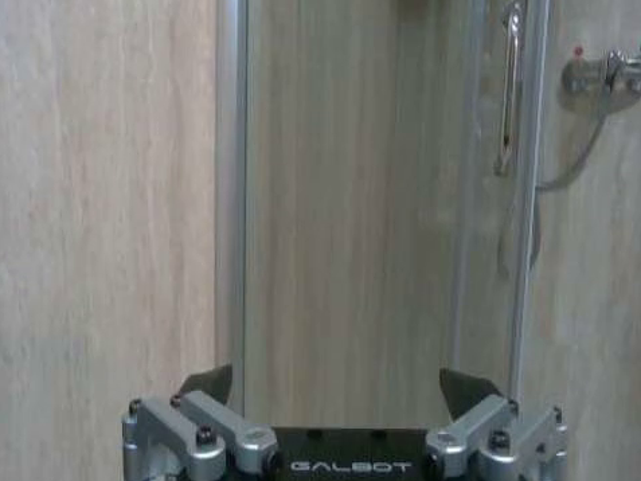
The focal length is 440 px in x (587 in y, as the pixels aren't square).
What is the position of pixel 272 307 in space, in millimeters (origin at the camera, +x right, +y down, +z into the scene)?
(-78, 81, 713)

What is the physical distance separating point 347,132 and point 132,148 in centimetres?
29.2

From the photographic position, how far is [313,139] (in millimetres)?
657

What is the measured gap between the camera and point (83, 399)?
54.8 centimetres

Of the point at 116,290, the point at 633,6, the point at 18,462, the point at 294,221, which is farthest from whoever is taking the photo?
the point at 633,6

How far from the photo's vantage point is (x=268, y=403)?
2.412 ft

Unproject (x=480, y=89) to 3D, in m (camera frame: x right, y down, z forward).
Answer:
(0.195, -0.139, 0.537)

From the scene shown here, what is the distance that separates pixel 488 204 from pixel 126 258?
1.544 feet

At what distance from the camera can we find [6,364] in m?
0.466

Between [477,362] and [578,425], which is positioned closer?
[477,362]

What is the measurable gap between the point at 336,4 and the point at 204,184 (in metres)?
0.283

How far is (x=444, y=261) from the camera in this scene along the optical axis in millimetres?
577

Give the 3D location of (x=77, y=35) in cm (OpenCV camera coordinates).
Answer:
(-27.7, -17.5, 49.4)

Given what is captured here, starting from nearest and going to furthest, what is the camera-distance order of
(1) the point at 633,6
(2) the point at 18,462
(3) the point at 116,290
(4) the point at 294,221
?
(2) the point at 18,462 < (3) the point at 116,290 < (4) the point at 294,221 < (1) the point at 633,6

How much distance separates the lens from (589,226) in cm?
116.3

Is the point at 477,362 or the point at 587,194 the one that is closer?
the point at 477,362

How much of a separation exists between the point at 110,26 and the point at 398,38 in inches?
14.28

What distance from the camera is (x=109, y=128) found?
0.540 m

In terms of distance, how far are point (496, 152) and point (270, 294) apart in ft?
1.226

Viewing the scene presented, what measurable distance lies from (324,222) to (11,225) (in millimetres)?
389

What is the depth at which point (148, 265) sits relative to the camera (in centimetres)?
61.1

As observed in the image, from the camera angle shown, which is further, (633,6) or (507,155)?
(633,6)

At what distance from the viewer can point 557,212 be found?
1.199 meters
